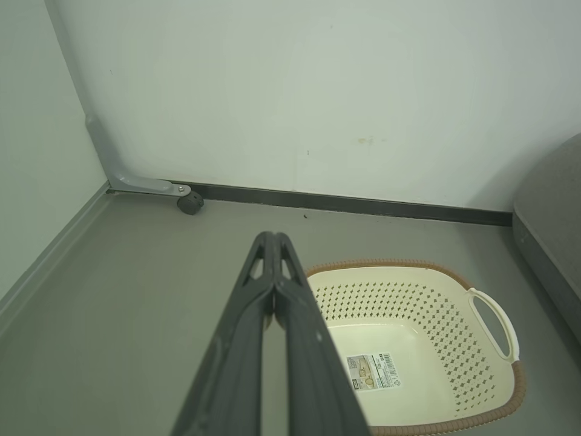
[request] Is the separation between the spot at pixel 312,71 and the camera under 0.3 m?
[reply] no
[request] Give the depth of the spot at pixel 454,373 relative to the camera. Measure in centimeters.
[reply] 49.2 cm
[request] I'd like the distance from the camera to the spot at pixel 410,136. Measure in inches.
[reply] 27.2 in
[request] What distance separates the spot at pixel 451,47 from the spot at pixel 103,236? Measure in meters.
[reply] 0.857 m
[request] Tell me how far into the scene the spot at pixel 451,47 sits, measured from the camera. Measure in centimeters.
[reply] 57.0 cm
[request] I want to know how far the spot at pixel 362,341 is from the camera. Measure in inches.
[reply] 21.8 in
